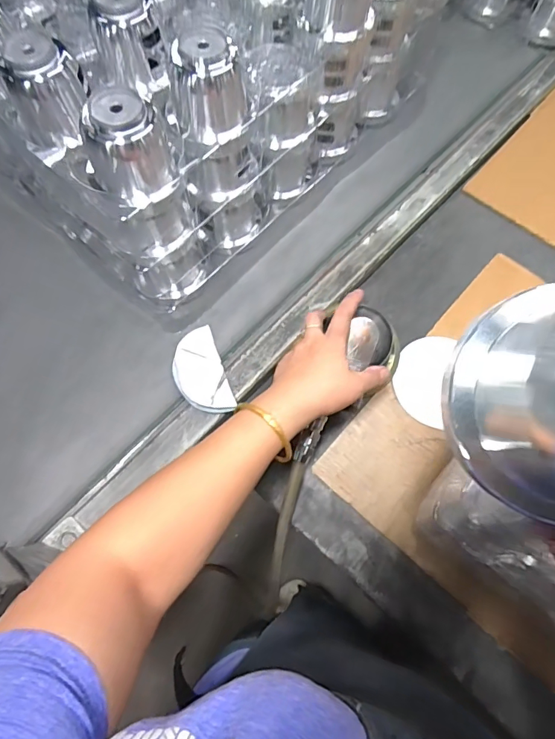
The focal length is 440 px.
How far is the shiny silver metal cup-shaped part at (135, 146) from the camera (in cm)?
39.8
